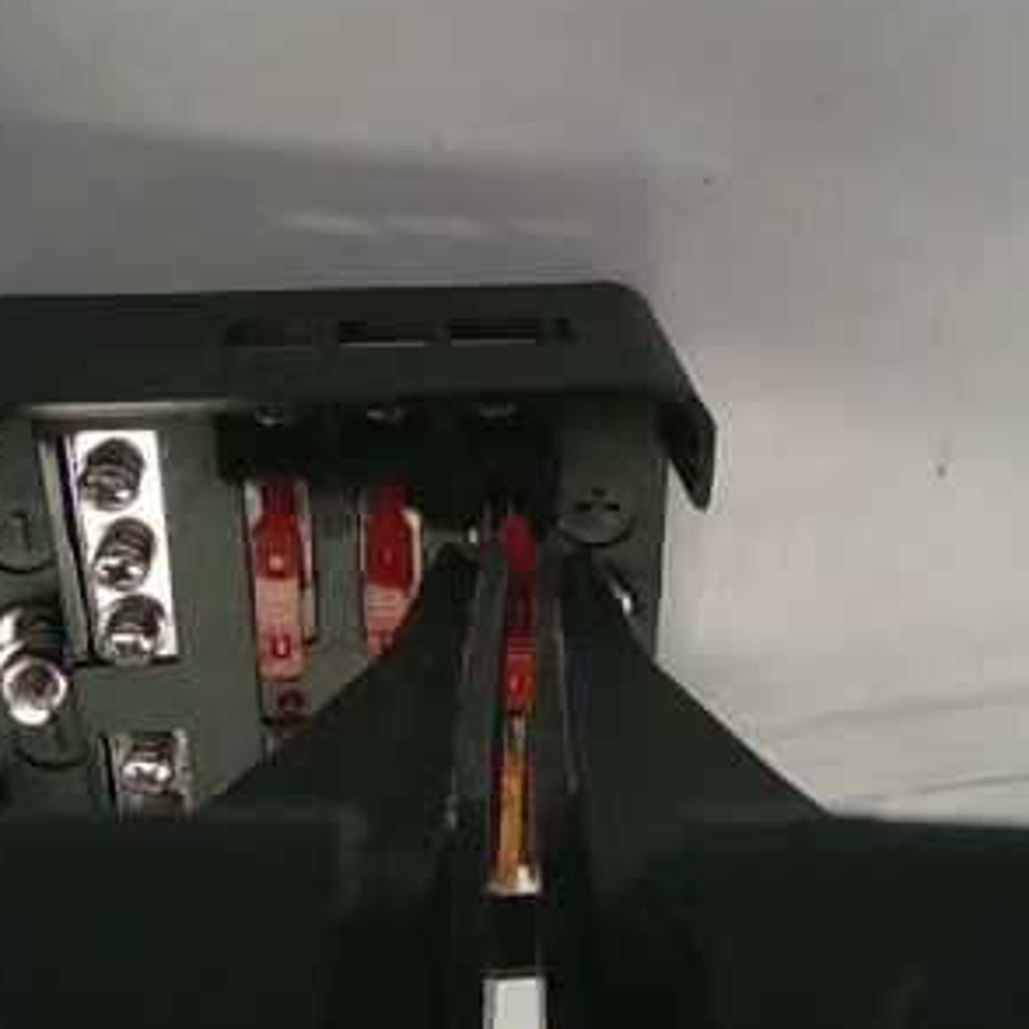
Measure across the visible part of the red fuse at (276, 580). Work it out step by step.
True size ≈ 2.3 cm
Opposite edges: (276, 484), (276, 677)
Size in the image = 677 - 484 = 193 px
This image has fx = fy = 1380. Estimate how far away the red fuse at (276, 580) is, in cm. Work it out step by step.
Distance = focal length × true size / size in the image = 1380 × 2.3 / 193 = 16.4 cm
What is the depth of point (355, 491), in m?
0.154
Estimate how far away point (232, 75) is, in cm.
15.7
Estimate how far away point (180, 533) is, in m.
0.153
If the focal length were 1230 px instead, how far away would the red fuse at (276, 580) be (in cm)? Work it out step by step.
Distance = focal length × true size / size in the image = 1230 × 2.3 / 193 = 14.7 cm
